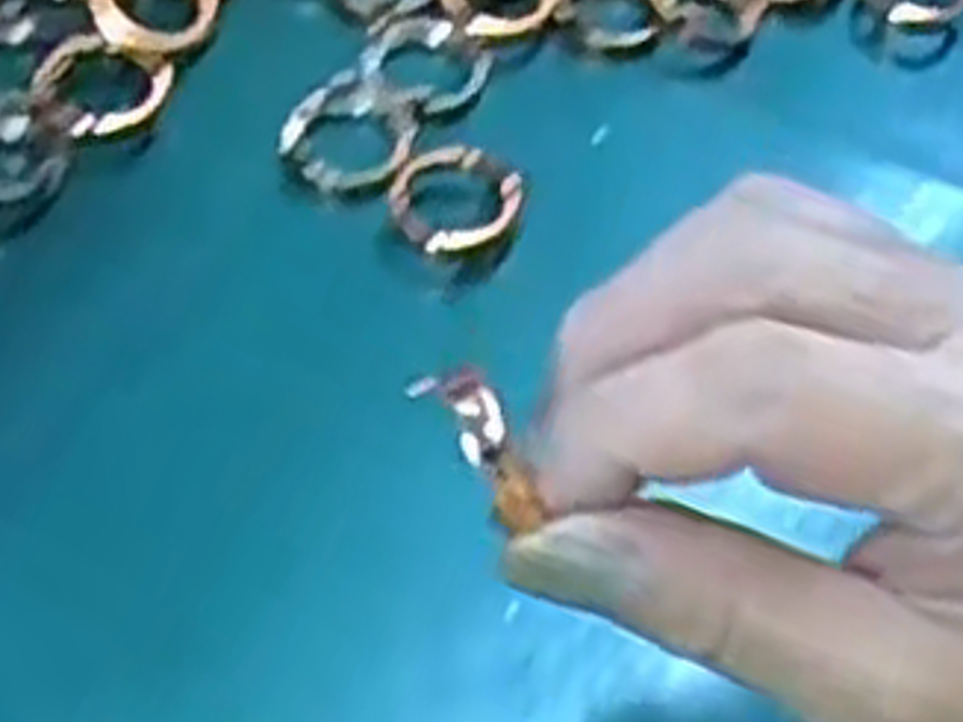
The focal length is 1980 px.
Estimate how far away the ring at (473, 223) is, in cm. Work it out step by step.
Edge pixels: (386, 203), (525, 203)
Physical span: about 3.0 cm
Apparent span = 525 - 386 = 139 px
Distance from the camera = focal length * physical span / apparent span = 1980 * 3.0 / 139 = 42.7 cm
